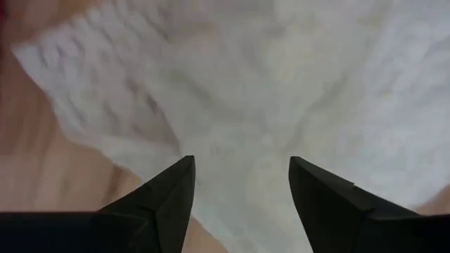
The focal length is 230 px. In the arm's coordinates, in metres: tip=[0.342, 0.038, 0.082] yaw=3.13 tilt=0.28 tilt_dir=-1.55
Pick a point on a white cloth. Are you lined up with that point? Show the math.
White cloth: pixel (240, 83)
Spot straight below the gripper: (240, 145)
Gap right in the picture ≈ -0.001 m
Gap up in the picture ≈ 0.051 m
Picture right, in the arm's axes = (cos(yaw), sin(yaw)) = (cos(3.13), sin(3.13)) = (-1.000, 0.012)
Picture up, in the arm's axes = (-sin(yaw), cos(yaw)) = (-0.012, -1.000)
Move = gap right × picture right + gap up × picture up = -0.001 × (-1.000, 0.012) + 0.051 × (-0.012, -1.000) = (0.000, -0.051) m
Goal = tip + move = (0.342, 0.038) + (0.000, -0.051) = (0.342, -0.013) m
Length of the move = √(0.000² + (-0.051)²) = 0.051 m
Lined up (within 0.02 m)? 0.051 ≥ 0.02, so no
